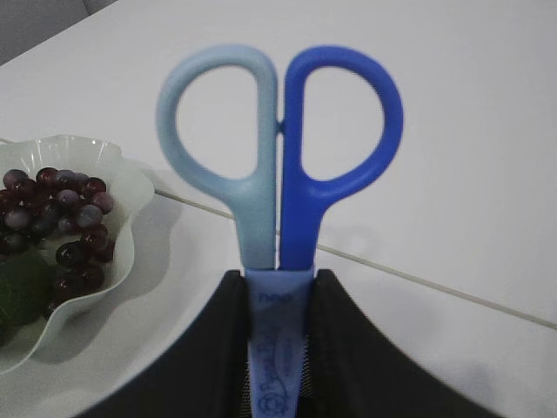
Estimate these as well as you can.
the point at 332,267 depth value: 32.0 centimetres.
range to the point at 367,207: 35.7 centimetres.
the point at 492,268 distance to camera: 30.4 centimetres.
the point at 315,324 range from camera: 10.2 centimetres.
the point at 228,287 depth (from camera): 10.4 centimetres.
